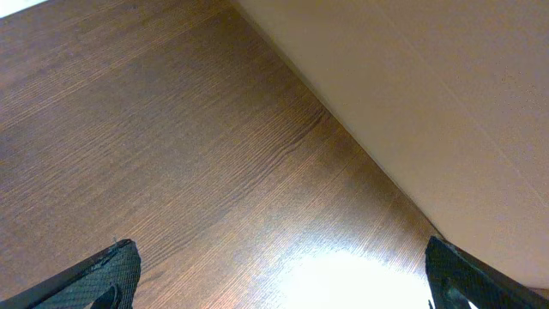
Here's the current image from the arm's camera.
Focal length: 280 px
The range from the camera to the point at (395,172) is 503mm.
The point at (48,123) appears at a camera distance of 380mm.
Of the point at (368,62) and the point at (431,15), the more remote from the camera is the point at (368,62).
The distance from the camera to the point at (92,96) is 407mm.
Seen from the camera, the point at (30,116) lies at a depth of 376mm.
